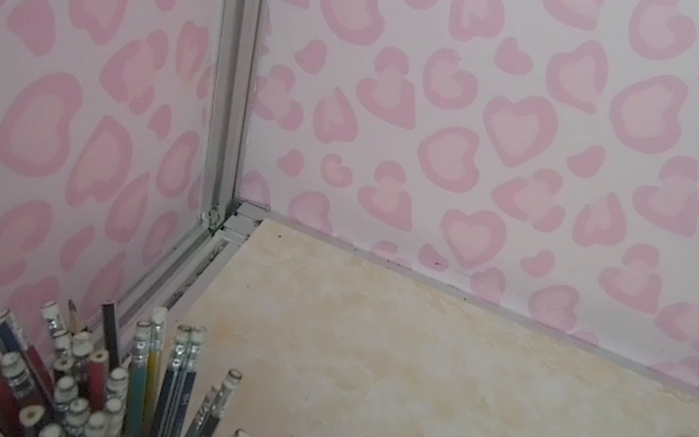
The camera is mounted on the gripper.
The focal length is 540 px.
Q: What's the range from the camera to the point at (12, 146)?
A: About 0.379 meters from the camera.
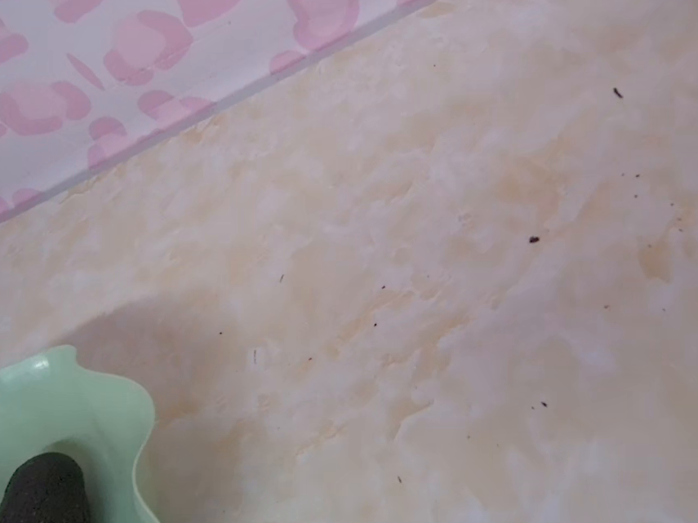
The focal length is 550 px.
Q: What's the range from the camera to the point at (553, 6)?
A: About 0.351 meters from the camera.
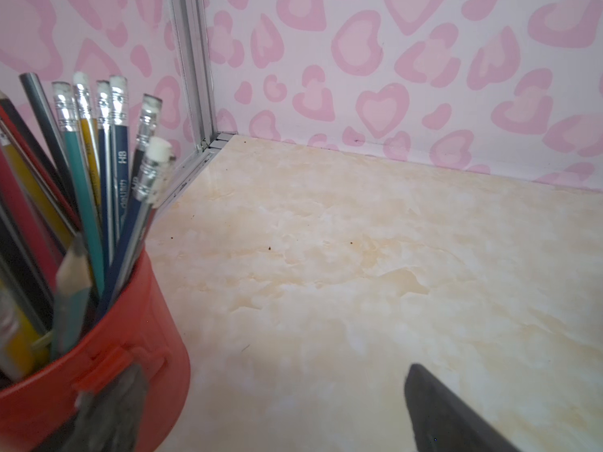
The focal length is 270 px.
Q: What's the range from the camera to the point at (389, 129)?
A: About 0.446 meters from the camera.
